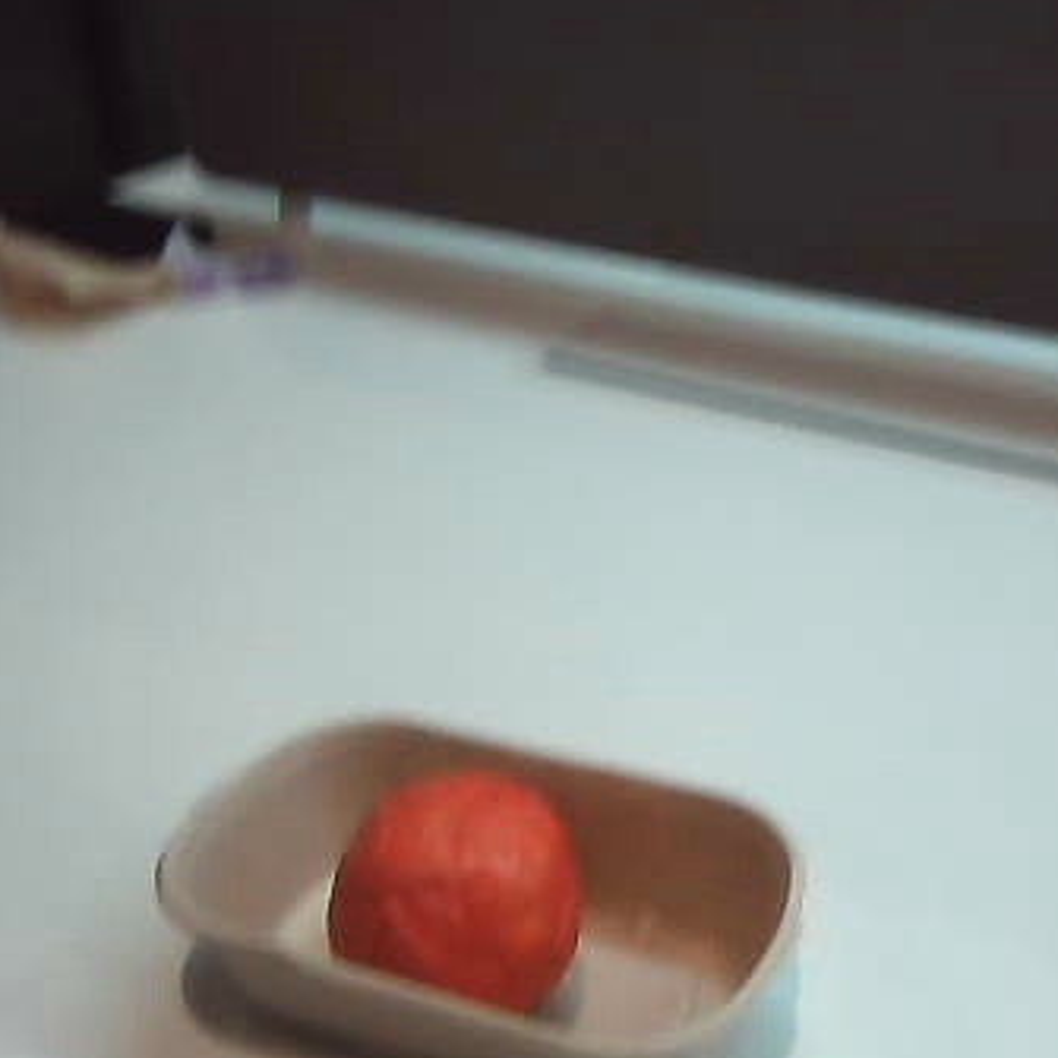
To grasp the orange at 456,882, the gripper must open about seven centimetres.
